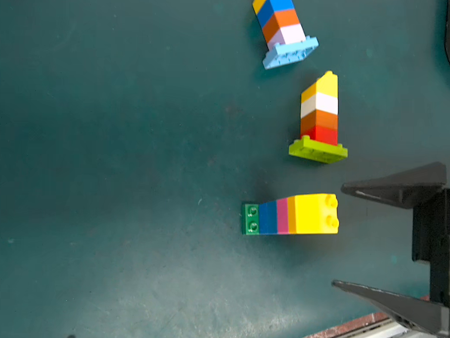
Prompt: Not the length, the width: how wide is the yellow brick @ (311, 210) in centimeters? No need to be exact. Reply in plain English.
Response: Probably around 4cm.

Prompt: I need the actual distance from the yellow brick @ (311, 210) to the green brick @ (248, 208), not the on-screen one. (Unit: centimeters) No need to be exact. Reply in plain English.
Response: About 8cm.

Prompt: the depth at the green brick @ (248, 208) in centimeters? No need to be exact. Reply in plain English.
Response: Looks like 32cm.

